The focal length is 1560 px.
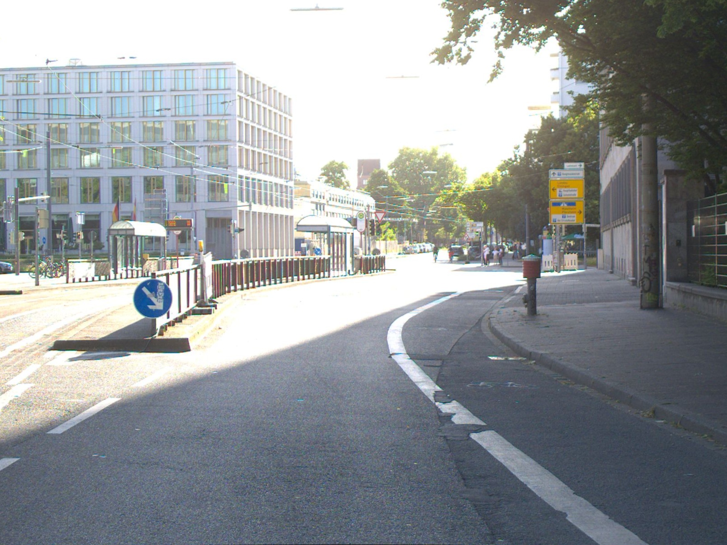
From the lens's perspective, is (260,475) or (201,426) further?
(201,426)

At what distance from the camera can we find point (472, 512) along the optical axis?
31.0ft

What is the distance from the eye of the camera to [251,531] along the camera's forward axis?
858 cm

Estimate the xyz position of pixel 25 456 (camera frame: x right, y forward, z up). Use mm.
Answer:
(-2450, 11254, -1325)

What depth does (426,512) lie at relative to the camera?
9.35 m

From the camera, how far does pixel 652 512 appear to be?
942 centimetres

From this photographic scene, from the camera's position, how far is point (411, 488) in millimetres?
10283

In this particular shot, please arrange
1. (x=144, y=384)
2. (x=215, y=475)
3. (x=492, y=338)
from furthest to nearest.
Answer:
(x=492, y=338) > (x=144, y=384) > (x=215, y=475)

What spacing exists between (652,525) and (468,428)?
4916 millimetres

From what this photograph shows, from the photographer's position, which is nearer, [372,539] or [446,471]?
[372,539]

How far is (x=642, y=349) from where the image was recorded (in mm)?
22421

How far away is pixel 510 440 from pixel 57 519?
5.20 m

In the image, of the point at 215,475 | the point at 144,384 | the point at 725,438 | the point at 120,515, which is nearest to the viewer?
the point at 120,515

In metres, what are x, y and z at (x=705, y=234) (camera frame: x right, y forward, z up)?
(7.86, 35.96, 0.87)

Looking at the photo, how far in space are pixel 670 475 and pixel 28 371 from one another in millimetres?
9958

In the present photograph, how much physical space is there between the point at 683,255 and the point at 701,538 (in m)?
28.8

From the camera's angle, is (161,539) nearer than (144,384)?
Yes

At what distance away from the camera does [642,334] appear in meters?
25.3

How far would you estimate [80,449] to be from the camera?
38.5 feet

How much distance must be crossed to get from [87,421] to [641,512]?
5.86 meters

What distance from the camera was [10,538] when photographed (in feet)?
26.8

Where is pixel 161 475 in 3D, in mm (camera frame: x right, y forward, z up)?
(-1381, 10617, -1377)

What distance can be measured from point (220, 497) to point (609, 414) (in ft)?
20.7
